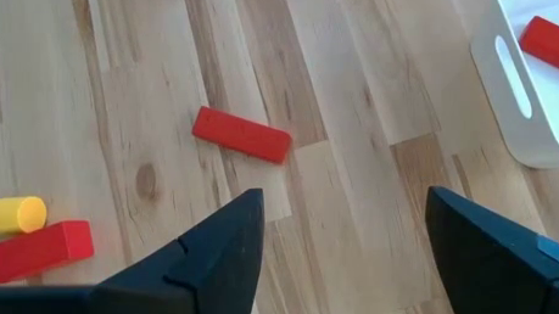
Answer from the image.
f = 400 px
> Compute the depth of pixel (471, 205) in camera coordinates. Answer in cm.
roughly 9 cm
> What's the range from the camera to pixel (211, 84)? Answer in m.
roughly 0.34 m
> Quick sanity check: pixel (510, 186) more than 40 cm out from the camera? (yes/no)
no
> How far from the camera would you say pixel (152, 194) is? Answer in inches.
roughly 13 in
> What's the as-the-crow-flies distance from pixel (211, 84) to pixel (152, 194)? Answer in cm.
roughly 10 cm
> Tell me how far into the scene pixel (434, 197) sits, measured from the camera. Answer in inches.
roughly 4 in
